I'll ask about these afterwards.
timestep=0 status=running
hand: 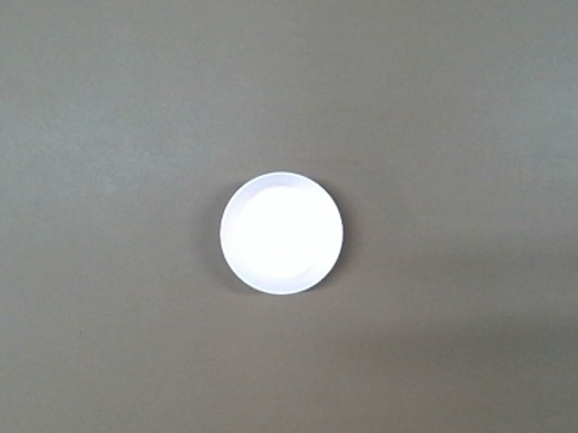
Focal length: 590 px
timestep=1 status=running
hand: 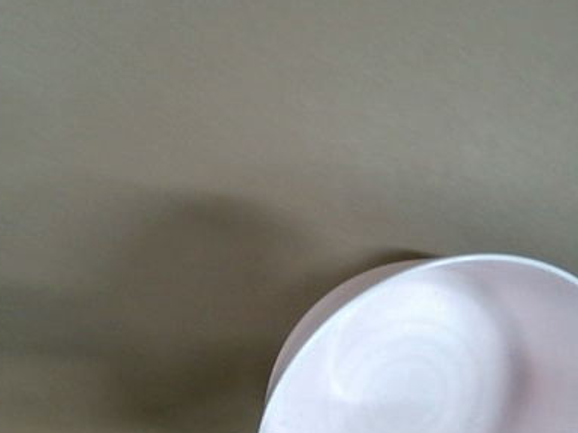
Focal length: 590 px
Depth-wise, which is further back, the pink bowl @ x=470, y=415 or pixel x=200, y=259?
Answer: pixel x=200, y=259
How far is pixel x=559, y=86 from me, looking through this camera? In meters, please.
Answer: 0.282
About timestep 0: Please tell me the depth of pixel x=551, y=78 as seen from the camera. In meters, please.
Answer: 0.600
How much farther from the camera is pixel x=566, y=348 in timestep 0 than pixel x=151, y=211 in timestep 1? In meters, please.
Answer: 0.349
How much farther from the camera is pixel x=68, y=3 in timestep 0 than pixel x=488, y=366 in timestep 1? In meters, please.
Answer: 0.397
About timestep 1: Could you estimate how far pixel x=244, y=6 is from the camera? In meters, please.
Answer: 0.249
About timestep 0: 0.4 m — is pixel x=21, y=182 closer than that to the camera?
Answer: no
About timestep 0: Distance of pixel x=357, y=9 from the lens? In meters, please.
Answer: 0.604
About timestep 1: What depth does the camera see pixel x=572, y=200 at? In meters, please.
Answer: 0.292
